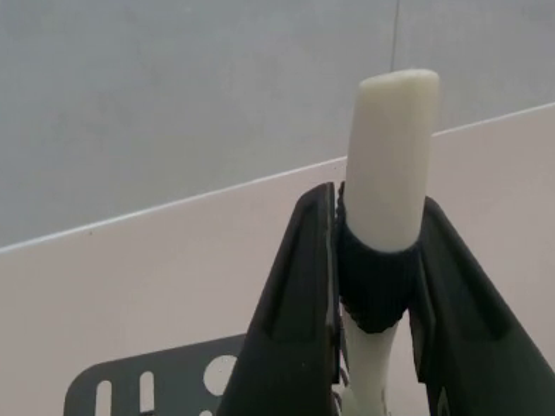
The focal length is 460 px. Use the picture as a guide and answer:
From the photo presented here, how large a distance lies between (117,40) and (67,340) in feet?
0.900

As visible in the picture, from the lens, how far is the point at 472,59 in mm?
609

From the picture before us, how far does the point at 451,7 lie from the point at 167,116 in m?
0.362

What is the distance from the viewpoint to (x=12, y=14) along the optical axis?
1.345 ft

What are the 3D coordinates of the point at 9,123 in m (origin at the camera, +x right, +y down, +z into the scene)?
(-0.247, -0.078, 0.460)

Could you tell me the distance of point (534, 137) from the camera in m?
0.659

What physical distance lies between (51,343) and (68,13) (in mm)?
285

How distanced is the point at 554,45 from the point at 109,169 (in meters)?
0.639

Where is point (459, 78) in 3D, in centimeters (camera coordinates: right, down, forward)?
(25.4, -18.2, 62.3)

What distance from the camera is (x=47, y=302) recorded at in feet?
1.480

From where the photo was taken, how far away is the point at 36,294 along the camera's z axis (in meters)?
0.461

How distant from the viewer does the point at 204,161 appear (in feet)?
1.830

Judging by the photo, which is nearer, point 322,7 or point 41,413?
point 41,413

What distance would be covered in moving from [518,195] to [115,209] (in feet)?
1.602

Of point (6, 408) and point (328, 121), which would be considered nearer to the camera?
point (6, 408)

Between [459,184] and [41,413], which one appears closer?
[41,413]

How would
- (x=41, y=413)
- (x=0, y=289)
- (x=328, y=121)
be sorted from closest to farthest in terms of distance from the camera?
(x=41, y=413) < (x=0, y=289) < (x=328, y=121)

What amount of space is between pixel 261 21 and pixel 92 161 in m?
0.229

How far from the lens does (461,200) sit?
543 millimetres

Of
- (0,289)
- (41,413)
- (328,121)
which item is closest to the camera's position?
(41,413)

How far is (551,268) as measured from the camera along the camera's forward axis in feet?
1.468

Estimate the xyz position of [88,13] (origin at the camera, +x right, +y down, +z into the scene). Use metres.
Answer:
(-0.163, -0.169, 0.427)

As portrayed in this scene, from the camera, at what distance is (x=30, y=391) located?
38.0cm
